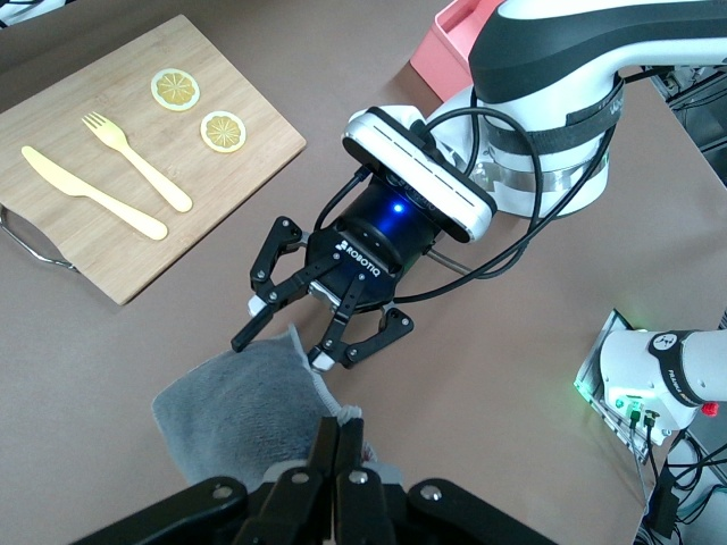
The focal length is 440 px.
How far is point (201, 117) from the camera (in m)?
0.597
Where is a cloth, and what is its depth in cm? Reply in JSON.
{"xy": [245, 403], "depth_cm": 22.6}
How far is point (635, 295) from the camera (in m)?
0.919
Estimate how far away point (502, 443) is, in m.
0.706
